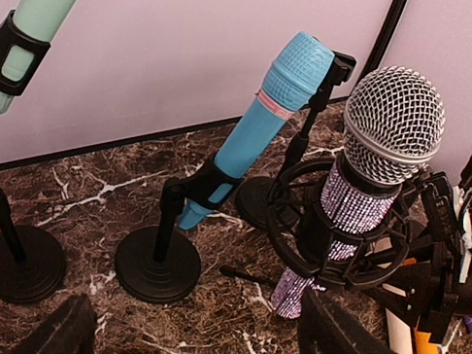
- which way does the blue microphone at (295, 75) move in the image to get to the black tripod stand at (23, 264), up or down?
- down
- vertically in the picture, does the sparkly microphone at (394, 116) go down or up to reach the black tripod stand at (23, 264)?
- down
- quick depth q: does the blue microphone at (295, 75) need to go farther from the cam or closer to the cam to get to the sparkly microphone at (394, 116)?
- closer
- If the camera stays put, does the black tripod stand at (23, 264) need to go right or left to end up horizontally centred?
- right
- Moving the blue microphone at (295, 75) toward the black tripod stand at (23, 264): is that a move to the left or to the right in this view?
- left
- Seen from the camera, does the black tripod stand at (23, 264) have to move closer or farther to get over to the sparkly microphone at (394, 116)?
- closer
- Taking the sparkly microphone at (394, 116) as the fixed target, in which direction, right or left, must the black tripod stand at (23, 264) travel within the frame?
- right
